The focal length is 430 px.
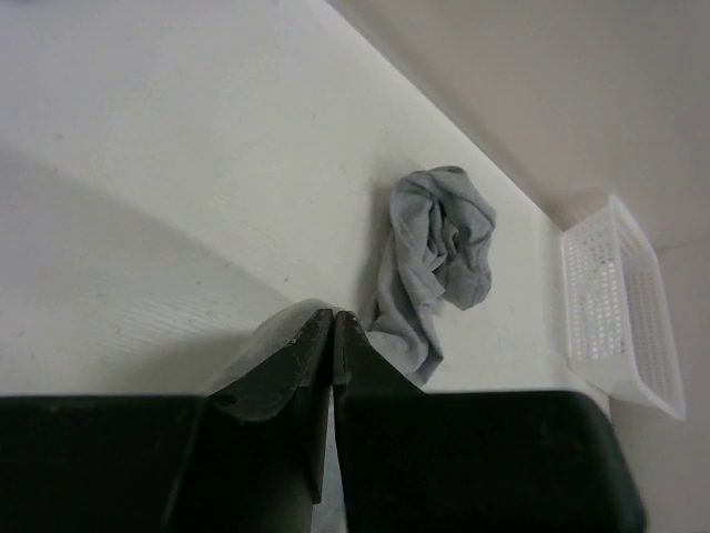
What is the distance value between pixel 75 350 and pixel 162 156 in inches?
6.07

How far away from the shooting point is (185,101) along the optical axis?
35.4 centimetres

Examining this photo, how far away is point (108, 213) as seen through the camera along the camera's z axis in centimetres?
29.2

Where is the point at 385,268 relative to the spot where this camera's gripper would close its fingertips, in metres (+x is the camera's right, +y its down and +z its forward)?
(0.043, -0.021, 0.280)

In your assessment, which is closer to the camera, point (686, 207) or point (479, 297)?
point (479, 297)

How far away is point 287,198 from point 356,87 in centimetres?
19.8

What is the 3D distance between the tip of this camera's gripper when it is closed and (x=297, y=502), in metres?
0.080

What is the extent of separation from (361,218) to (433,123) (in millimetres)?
237

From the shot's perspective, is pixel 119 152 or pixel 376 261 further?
pixel 376 261

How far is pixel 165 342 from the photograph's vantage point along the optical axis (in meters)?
0.296

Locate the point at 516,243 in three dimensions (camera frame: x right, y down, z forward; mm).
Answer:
(269, -46, 683)

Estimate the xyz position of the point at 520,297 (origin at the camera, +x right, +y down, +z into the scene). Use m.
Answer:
(0.263, 0.037, 0.651)

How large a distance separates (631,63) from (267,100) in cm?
47.0

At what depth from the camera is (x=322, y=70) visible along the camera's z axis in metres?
0.477

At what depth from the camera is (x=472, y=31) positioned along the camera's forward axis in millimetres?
547

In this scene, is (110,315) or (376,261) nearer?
(110,315)

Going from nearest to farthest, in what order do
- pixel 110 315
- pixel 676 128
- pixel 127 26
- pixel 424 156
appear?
pixel 110 315, pixel 127 26, pixel 424 156, pixel 676 128

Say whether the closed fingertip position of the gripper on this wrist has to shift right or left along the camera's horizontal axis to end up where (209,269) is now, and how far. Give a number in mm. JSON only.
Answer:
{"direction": "left", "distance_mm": 101}

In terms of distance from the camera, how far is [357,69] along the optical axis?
52.0cm

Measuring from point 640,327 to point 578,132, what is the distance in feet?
1.387

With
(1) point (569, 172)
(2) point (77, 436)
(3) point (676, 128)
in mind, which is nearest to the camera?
(2) point (77, 436)

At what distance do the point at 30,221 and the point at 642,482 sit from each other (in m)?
0.933

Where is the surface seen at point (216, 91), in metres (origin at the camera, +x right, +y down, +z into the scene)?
(-0.114, -0.159, 0.377)

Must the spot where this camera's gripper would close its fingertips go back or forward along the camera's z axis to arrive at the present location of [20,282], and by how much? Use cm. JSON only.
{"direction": "forward", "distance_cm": 10.1}

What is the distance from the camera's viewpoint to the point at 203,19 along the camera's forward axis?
386mm

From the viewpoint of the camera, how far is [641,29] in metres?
0.508

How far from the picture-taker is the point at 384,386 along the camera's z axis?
8.1 centimetres
